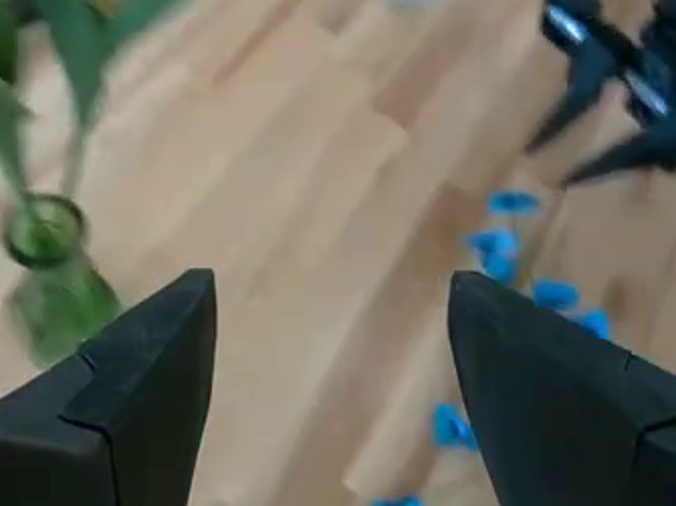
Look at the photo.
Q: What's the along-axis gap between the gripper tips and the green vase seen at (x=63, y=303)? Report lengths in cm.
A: 19.8 cm
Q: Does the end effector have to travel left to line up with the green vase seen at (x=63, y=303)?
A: yes
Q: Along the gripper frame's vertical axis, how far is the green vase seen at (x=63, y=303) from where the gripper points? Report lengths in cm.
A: 11.2 cm down
